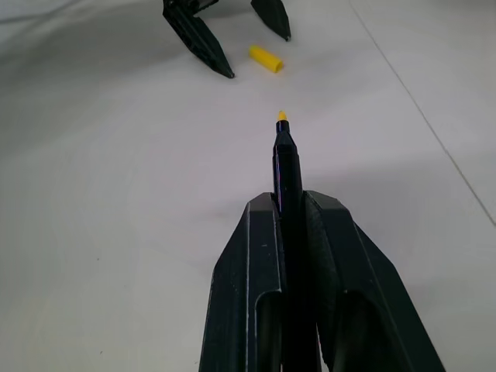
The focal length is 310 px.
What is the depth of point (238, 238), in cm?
7.2
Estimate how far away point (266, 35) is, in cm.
31.3
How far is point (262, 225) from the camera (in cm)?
7.2
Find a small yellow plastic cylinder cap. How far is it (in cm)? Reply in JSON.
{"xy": [266, 58], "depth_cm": 28.7}
